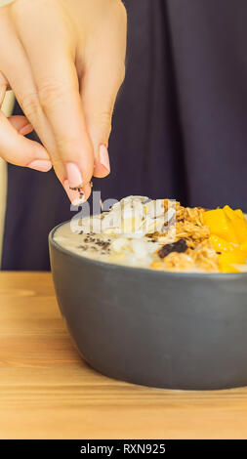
Please report the distance between the lens and the mango chunk near [220, 225]. In mm, please. Just the number.
362

How far away from the viewer does the spot at pixel [67, 301] sit? In mm, please. Just the number.
343

Is it more than 800 mm from the camera to the spot at pixel [231, 36]? Reply YES or NO.
NO

Estimate the camera's range to the spot at pixel [141, 71]. In mm, please. Just the number.
517

How far does the spot at pixel [231, 36] sit from the mango chunk near [220, 225]? In mm, please. Just the number.
169

what is distance between the spot at pixel [67, 301] and the spot at pixel [36, 355]
In mm, please. Just the number.
36

From this vantage point, how far off is the spot at pixel [36, 355]? In mm, please. Just the number.
361

